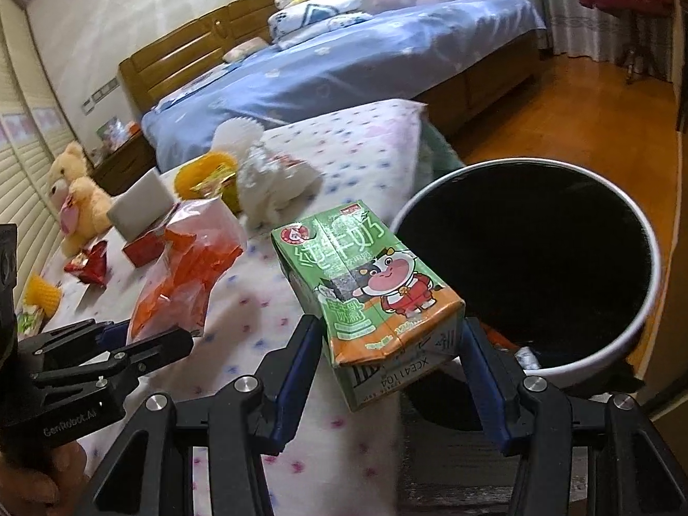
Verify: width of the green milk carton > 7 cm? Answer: no
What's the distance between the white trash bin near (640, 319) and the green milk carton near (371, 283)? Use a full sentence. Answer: The white trash bin and the green milk carton sit about 15.3 cm from each other.
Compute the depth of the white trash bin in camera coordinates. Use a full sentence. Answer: In this image, the depth of the white trash bin is roughly 13.4 cm.
